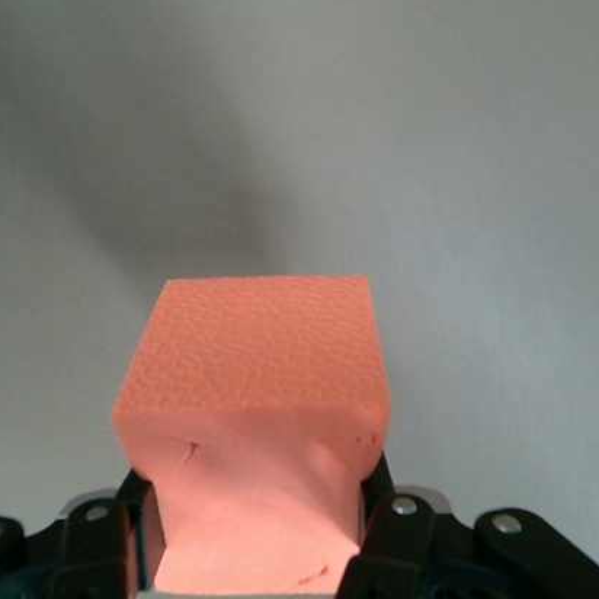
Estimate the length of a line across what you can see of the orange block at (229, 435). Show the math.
Physical size ≈ 5.8 cm
Edge pixels: (118, 437), (386, 433)
Apparent size = √((386 − 118)² + (437 − 433)²) = 268 px
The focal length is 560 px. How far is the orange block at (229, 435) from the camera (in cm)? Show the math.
Distance from the camera = focal length × physical size ÷ apparent size = 560 × 5.8 ÷ 268 = 12.1 cm
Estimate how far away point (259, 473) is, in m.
0.127
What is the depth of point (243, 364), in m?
0.130
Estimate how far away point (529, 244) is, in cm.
27.1
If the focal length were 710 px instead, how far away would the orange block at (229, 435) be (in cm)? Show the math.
Distance from the camera = focal length × physical size ÷ apparent size = 710 × 5.8 ÷ 268 = 15.4 cm
